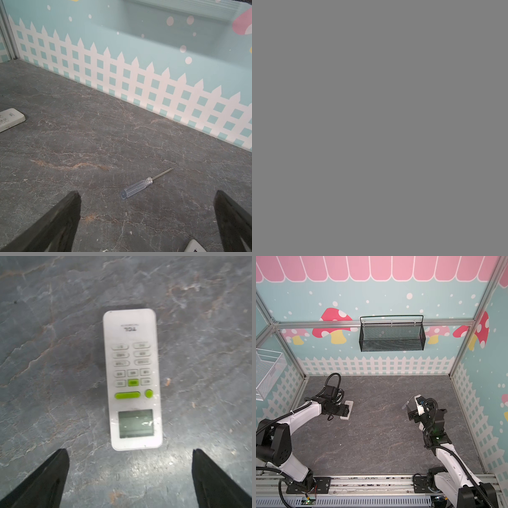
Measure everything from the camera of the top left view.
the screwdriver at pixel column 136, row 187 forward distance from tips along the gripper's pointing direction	150 millimetres
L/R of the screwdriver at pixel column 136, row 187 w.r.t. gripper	left
